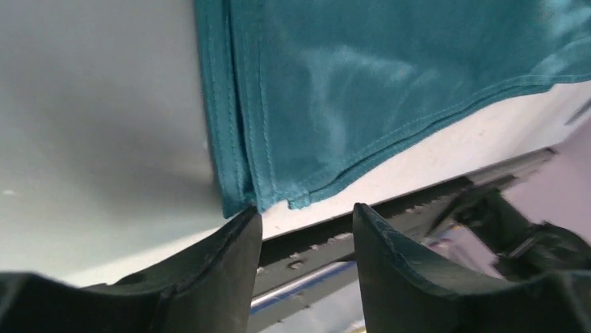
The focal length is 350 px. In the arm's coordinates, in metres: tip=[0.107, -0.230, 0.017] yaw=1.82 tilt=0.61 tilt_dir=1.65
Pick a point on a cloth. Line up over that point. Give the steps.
Cloth: pixel (353, 59)
Where the gripper would land: (294, 201)
Offset right in the image ≈ 0.028 m
Offset up in the image ≈ 0.060 m
Image right, in the arm's axes = (cos(yaw), sin(yaw)) = (cos(1.82), sin(1.82)) = (-0.247, 0.969)
Image up, in the arm's axes = (-sin(yaw), cos(yaw)) = (-0.969, -0.247)
Move = offset right × image right + offset up × image up = 0.028 × (-0.247, 0.969) + 0.060 × (-0.969, -0.247) = (-0.065, 0.012) m
Goal = tip + move = (0.107, -0.230) + (-0.065, 0.012) = (0.042, -0.218) m
Length of the move = √((-0.065)² + 0.012²) = 0.066 m
Lined up before moving (within 0.02 m)? 0.066 ≥ 0.02, so no
